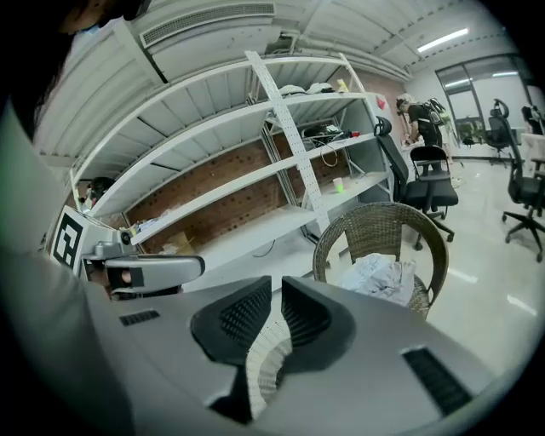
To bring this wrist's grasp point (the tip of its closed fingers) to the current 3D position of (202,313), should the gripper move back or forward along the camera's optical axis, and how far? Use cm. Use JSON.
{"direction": "back", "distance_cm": 6.7}

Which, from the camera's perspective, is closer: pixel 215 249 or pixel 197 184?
pixel 215 249

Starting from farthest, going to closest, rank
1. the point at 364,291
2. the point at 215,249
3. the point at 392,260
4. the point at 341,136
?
1. the point at 215,249
2. the point at 341,136
3. the point at 392,260
4. the point at 364,291

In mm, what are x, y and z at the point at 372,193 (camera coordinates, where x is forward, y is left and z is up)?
(1444, -1266, 271)

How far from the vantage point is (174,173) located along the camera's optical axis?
1.09 m

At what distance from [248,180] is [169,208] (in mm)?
1158

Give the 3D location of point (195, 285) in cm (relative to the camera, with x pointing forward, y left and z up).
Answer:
(134.5, 101.3, -89.9)

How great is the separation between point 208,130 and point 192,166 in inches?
23.69

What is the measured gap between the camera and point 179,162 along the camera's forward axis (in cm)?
94.3

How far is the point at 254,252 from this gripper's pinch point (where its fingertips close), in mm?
1495

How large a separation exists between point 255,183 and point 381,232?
49.14 inches

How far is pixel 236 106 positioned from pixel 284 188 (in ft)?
3.57

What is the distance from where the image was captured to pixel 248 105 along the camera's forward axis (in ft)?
3.80

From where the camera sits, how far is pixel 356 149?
4.567 ft

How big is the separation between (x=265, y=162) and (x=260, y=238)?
3.021 feet

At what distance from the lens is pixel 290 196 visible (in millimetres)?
1462

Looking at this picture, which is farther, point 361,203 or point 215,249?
point 361,203

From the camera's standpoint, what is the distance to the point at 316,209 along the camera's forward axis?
924 mm

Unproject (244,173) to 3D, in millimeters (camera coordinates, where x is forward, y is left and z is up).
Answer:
(1372, 345, 458)

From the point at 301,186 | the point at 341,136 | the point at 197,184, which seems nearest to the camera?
the point at 341,136

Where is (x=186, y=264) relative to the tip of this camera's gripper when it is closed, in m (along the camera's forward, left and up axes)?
(0.008, 0.087, 0.000)

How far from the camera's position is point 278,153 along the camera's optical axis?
133.4cm

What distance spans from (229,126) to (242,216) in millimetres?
940

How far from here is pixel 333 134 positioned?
910 mm

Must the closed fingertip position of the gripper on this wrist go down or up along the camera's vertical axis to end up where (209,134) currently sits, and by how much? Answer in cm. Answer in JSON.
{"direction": "up", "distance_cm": 62.6}

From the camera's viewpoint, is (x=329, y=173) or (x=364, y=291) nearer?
(x=364, y=291)

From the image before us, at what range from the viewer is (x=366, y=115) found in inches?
40.03
